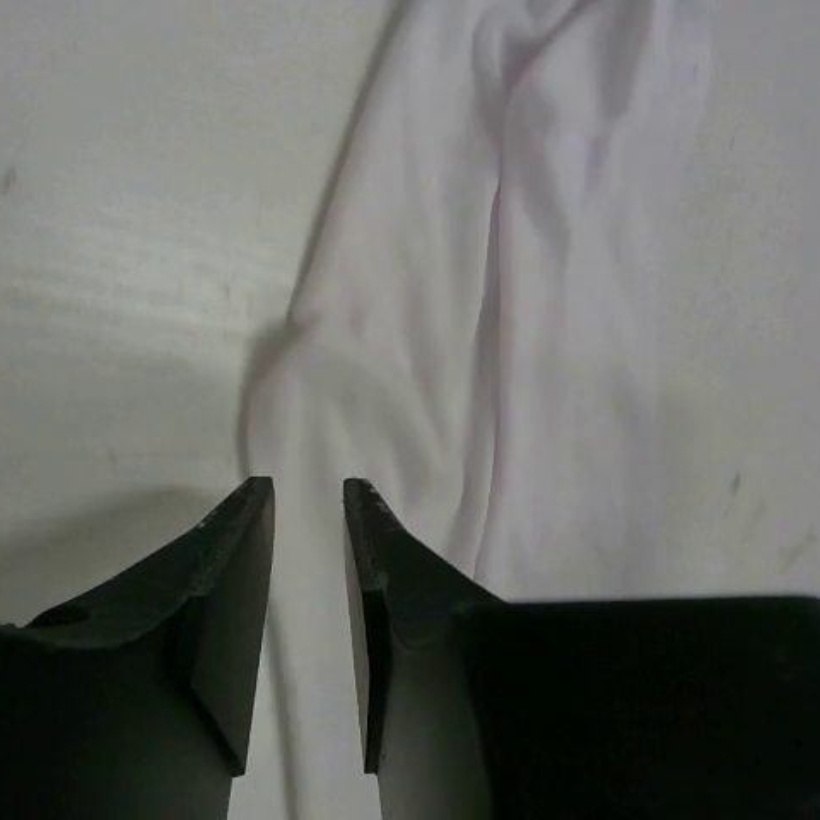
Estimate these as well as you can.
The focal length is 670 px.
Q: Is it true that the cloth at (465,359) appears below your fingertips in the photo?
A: No.
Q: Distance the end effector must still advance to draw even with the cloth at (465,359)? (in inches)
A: Around 2.9 in to go.
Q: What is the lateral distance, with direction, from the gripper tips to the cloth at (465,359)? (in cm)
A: 5.1 cm right, roughly.
